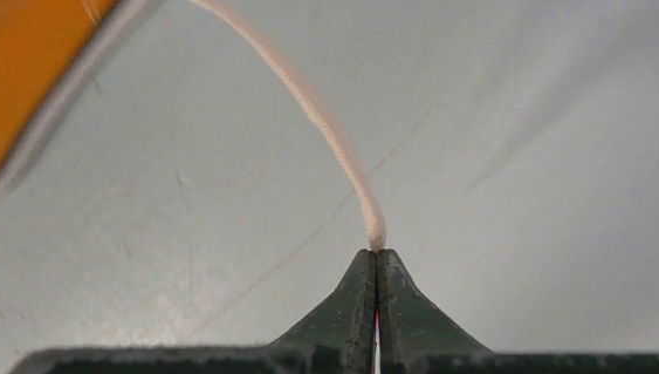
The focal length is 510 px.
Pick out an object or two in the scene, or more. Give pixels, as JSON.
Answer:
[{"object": "sole", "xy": [84, 61]}]

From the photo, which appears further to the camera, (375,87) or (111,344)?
(111,344)

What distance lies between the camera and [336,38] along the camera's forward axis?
221 mm

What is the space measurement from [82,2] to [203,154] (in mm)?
79

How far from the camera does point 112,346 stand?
0.290 m

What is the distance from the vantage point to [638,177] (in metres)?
0.219

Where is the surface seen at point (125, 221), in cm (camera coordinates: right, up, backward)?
(-10.2, -1.7, -26.4)

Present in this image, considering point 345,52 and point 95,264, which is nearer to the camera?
point 345,52

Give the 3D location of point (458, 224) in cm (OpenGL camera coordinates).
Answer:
(6.2, -1.8, -23.9)

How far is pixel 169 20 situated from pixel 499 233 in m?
0.180

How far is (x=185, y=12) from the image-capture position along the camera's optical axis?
0.227 m

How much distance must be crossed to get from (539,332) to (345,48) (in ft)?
0.563

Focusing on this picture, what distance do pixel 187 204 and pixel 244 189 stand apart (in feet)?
0.099

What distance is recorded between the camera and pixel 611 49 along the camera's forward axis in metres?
0.205

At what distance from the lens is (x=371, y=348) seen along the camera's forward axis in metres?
0.081

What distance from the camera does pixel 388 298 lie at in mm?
101

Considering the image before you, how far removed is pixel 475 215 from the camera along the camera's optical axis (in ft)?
0.775

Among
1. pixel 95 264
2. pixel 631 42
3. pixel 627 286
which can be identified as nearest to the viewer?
pixel 631 42
